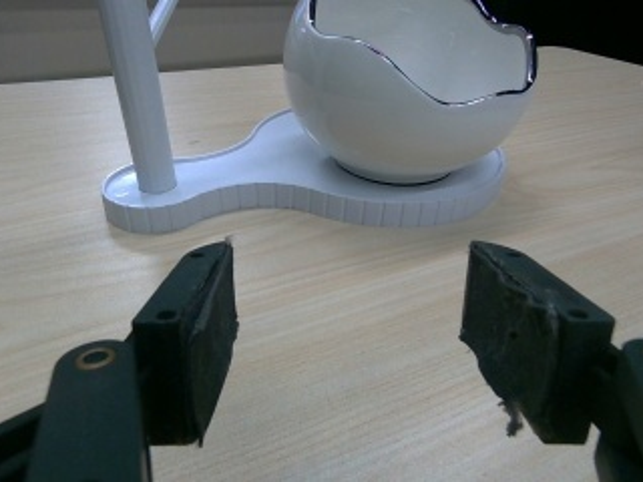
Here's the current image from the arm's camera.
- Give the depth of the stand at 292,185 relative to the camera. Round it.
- Measured from the camera, the stand at 292,185 is 0.24 m away.
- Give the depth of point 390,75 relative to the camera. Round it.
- Measured from the camera, point 390,75 is 0.19 m away.
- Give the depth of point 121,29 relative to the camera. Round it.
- Measured from the camera, point 121,29 is 0.18 m away.
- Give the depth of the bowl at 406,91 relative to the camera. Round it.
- Measured from the camera, the bowl at 406,91 is 0.19 m away.
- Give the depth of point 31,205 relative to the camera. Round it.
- Measured from the camera, point 31,205 is 0.23 m away.
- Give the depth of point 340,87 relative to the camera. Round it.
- Measured from the camera, point 340,87 is 0.20 m away.
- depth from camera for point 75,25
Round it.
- Along the camera's viewing axis, point 75,25 is 1.31 m out.
